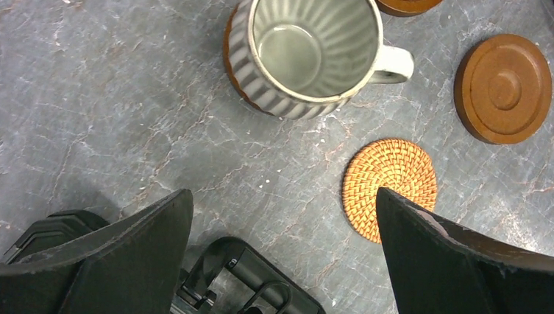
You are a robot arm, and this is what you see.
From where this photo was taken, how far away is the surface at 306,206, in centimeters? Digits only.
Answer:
28.7
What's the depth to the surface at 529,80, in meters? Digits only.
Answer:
0.314
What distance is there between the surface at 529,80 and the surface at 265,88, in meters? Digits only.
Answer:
0.292
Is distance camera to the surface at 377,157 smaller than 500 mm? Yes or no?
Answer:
Yes
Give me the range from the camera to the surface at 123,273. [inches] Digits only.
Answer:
3.4
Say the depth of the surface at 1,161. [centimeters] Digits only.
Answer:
24.1
